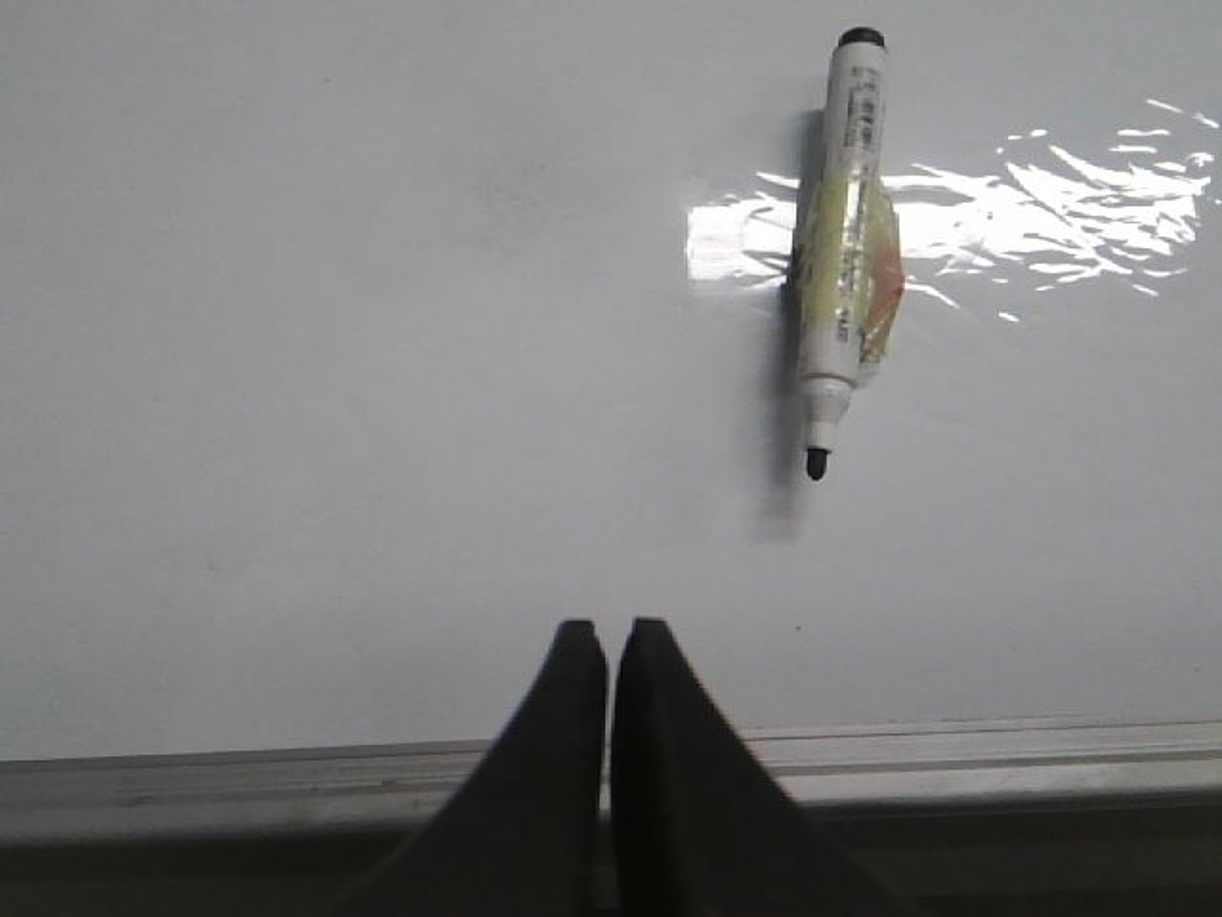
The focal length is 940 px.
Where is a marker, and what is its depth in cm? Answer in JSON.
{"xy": [837, 272], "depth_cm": 24.3}
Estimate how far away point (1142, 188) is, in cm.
27.8
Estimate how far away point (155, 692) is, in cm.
23.6
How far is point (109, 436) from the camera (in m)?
0.257
